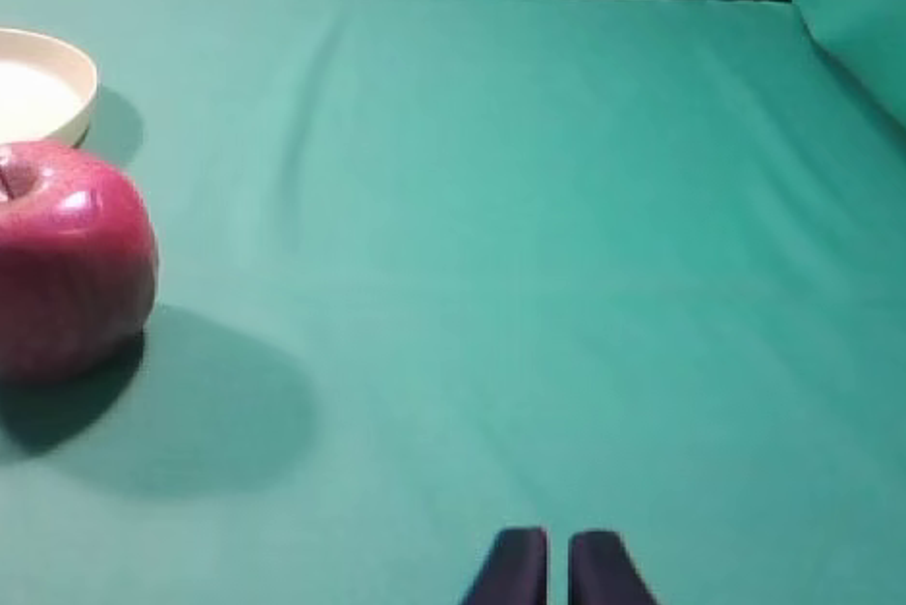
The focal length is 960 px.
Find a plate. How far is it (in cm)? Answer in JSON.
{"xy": [8, 86], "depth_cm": 50.7}
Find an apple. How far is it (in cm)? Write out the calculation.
Pixel: (43, 230)
Opposite edges: (46, 142), (46, 379)
Apparent size = 379 - 142 = 237 px
Physical size ≈ 8.0 cm
Distance = focal length * physical size / apparent size = 960 * 8.0 / 237 = 32.4 cm
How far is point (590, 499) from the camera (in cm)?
30.8
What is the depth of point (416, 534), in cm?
29.4
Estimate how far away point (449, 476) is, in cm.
31.2
